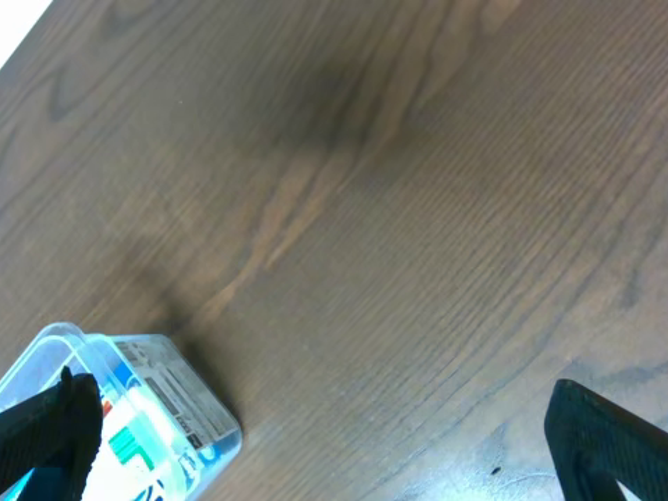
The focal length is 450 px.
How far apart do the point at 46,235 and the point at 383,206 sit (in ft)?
1.00

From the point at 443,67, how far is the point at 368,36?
61 mm

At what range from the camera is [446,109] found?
0.999 feet

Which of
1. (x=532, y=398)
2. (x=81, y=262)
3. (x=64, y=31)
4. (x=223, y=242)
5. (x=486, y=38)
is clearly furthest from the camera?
(x=64, y=31)

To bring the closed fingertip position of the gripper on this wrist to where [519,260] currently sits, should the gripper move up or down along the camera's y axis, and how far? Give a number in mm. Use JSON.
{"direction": "up", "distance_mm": 28}

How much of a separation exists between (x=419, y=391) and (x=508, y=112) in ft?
0.62

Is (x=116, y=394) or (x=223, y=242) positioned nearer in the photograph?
(x=116, y=394)

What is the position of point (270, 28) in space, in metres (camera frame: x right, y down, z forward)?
(-0.050, -0.174, 0.351)

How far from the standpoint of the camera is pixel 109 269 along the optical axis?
37.4cm

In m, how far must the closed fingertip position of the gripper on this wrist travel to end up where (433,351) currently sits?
0.21

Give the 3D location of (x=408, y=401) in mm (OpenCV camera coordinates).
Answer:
(48, 98, 293)

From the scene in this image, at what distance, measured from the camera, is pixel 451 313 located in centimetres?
29.1

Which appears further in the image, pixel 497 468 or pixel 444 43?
pixel 444 43

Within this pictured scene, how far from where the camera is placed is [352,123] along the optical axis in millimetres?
323

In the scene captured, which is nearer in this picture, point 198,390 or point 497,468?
point 497,468

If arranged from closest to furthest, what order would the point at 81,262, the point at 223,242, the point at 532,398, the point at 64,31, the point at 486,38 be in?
the point at 532,398 < the point at 486,38 < the point at 223,242 < the point at 81,262 < the point at 64,31

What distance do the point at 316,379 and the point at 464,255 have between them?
13.0 cm

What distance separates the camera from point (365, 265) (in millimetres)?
310

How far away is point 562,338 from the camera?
0.889ft

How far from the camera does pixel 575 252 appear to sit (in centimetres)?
27.3

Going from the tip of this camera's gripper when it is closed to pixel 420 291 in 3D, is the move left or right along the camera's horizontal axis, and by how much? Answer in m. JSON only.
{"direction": "right", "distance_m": 0.059}

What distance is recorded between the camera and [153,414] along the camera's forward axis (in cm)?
27.3

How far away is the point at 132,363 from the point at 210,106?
0.20 m

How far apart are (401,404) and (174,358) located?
0.543 feet

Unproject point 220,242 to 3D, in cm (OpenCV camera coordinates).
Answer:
(-8.7, -0.6, 34.6)

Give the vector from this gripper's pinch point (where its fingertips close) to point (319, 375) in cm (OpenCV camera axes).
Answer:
(-0.8, 5.2, 21.8)

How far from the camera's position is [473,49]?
11.94 inches
